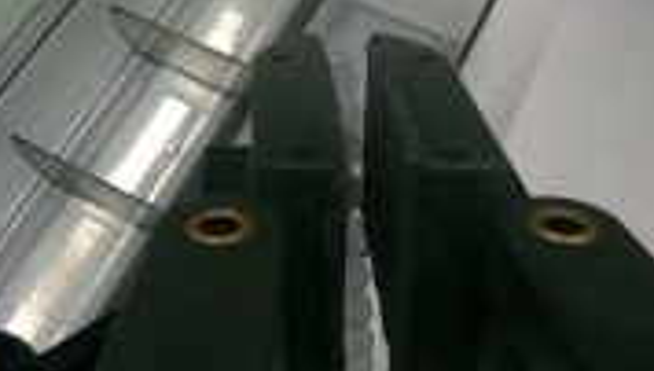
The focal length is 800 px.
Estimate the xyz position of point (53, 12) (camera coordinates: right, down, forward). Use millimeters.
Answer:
(-89, -56, 251)

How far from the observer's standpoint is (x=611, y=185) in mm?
281

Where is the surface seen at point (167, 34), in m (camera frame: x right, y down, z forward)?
(-0.056, -0.053, 0.273)

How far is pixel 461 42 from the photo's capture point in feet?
0.980

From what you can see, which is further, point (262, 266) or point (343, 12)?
point (343, 12)

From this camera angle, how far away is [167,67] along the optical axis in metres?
0.291

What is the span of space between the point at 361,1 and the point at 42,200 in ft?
0.458

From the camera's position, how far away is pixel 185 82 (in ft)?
0.946

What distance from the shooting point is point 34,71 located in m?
0.252

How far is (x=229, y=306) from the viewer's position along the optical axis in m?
0.068

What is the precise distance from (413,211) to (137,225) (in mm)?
189

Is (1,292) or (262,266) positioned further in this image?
(1,292)

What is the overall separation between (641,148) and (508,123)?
0.047m

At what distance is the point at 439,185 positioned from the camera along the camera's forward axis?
8.5 cm

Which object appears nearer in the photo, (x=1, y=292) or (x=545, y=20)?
(x=1, y=292)

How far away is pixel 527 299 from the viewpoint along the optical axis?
72 millimetres

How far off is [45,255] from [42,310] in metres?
0.018

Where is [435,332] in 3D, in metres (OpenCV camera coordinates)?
(0.012, 0.016, 0.091)

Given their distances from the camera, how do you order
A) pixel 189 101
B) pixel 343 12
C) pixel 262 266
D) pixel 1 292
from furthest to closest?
pixel 343 12 → pixel 189 101 → pixel 1 292 → pixel 262 266

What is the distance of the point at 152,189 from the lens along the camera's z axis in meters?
0.269

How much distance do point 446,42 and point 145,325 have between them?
0.252 metres

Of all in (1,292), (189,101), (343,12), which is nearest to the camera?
(1,292)
